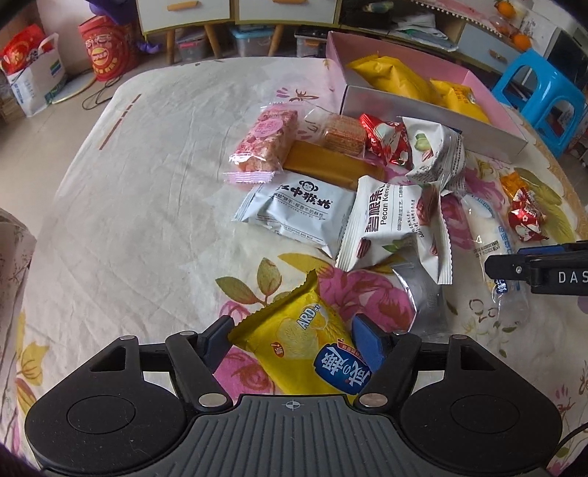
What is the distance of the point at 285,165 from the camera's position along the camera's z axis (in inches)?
8.78

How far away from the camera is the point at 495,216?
18.6cm

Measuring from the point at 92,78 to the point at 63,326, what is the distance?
1478 mm

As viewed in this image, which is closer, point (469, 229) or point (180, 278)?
point (180, 278)

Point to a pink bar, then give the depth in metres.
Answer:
[265,147], 0.200 metres

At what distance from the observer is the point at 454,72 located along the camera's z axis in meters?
0.329

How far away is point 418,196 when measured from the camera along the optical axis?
0.505 ft

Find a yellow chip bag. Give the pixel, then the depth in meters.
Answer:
(294, 345), 0.133 meters

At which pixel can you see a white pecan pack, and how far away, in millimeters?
(393, 220), 157 millimeters

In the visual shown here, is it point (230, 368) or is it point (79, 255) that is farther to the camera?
point (79, 255)

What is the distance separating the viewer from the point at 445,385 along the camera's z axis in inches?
2.37

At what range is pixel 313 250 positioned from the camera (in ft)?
0.641

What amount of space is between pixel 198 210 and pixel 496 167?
34.1 cm

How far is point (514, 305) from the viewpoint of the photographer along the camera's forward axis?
7.04 inches

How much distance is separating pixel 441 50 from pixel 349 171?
3.779 ft

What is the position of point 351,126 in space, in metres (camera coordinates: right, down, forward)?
(0.054, -0.119, 0.233)

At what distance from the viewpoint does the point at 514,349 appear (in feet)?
0.530

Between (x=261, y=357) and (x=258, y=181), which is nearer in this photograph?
(x=261, y=357)

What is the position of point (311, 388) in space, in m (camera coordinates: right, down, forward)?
(0.009, 0.068, 0.127)

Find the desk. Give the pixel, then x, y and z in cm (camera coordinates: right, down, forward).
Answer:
(140, 206), at (-13.1, -4.1, 20.5)

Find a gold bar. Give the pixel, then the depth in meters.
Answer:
(327, 165), 0.222 meters

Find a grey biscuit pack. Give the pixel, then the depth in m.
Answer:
(301, 209), 0.193 m

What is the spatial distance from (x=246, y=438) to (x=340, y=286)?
0.474 feet
